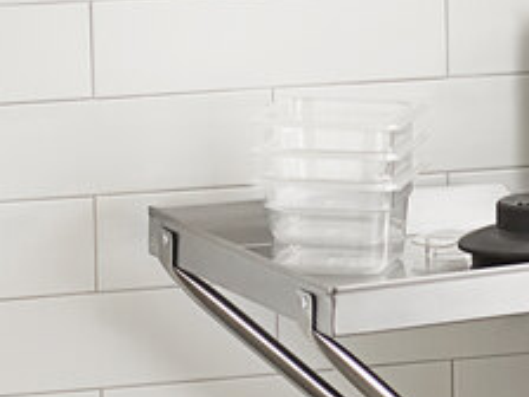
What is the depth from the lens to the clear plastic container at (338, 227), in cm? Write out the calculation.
Opposite edges: (270, 233), (407, 232)
Actual size across the view ~ 13.9 cm
Size in the image = sqrt((407 - 270)**2 + (233 - 232)**2) = 137 px
Focal length ~ 5070 px
Depth = focal length * actual size / size in the image = 5070 * 13.9 / 137 = 514.4 cm
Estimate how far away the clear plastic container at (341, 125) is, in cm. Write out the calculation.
Opposite edges: (267, 122), (415, 128)
Actual size across the view ~ 16.5 cm
Size in the image = sqrt((415 - 267)**2 + (128 - 122)**2) = 148 px
Depth = focal length * actual size / size in the image = 5070 * 16.5 / 148 = 565.2 cm
